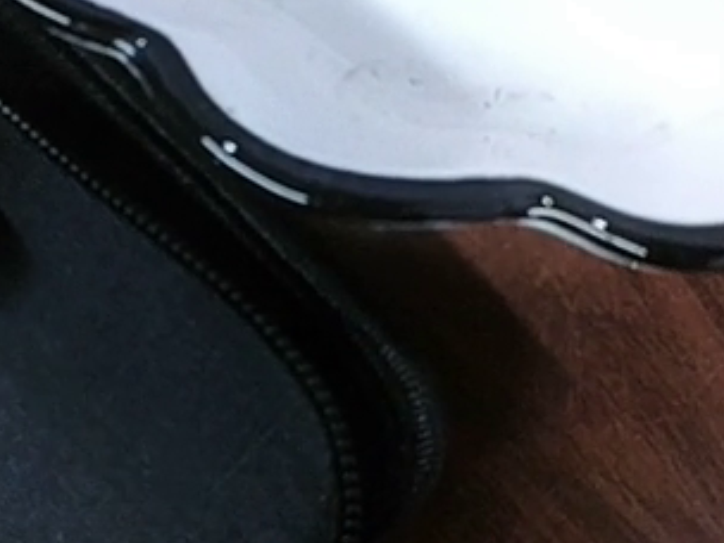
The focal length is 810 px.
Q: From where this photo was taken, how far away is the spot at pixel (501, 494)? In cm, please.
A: 10.9 cm
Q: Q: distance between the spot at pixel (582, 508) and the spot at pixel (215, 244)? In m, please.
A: 0.063 m
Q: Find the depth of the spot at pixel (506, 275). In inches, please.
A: 4.3 in
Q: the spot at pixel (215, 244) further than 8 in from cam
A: no
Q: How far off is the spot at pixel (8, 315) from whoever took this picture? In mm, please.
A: 113 mm
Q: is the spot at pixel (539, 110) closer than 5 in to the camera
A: yes
